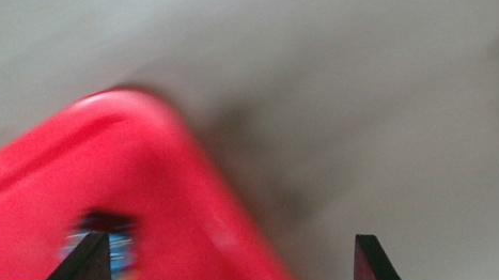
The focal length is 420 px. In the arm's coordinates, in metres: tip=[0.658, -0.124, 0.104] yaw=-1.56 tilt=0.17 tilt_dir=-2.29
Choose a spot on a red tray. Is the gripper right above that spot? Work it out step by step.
Red tray: at (118, 152)
Where the gripper would land: (222, 151)
Gap right in the image ≈ -0.064 m
Gap up in the image ≈ 0.005 m
Image right, in the arm's axes = (cos(yaw), sin(yaw)) = (cos(-1.56), sin(-1.56)) = (0.011, -1.000)
Image up, in the arm's axes = (-sin(yaw), cos(yaw)) = (1.000, 0.011)
Move = gap right × image right + gap up × image up = -0.064 × (0.011, -1.000) + 0.005 × (1.000, 0.011) = (0.004, 0.064) m
Target = tip + move = (0.658, -0.124) + (0.004, 0.064) = (0.662, -0.060) m
Length of the move = √(0.004² + 0.064²) = 0.064 m
Lined up (within 0.02 m)? 0.064 ≥ 0.02, so no
